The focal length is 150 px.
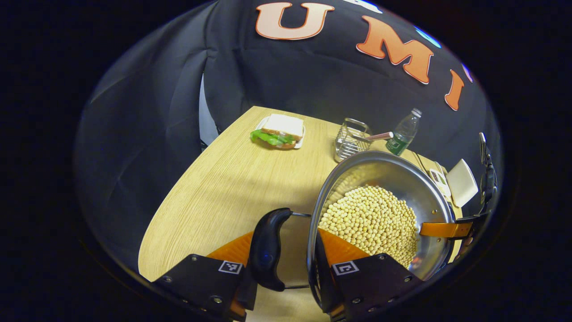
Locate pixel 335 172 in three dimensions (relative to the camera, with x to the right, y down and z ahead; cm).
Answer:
(5.4, 1.1, 14.8)

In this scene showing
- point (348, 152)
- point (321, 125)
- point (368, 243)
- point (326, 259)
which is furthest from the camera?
point (321, 125)

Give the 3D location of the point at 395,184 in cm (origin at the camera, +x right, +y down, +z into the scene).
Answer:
(20.5, 4.4, 20.8)

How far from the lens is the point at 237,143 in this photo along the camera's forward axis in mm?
319

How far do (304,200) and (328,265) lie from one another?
0.166 m

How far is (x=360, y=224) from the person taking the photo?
0.561 feet

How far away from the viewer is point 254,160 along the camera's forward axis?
28.7cm

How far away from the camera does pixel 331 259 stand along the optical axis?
0.250 ft

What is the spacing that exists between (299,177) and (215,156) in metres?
0.182

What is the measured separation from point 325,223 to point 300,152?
0.198 m

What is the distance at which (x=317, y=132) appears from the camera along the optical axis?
412 millimetres

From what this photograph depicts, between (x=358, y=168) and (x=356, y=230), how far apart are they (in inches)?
4.07

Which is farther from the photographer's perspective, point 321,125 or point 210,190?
point 321,125

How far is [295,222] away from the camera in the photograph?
199 millimetres

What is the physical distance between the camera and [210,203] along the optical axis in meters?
0.200

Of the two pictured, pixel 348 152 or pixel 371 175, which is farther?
pixel 348 152

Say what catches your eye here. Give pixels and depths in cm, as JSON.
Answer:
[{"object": "black handle", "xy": [266, 248], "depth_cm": 9.1}, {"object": "sandwich", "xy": [279, 129], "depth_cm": 31.1}, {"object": "steel pot", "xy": [393, 170], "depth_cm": 19.1}]

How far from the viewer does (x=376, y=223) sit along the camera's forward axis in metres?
0.172
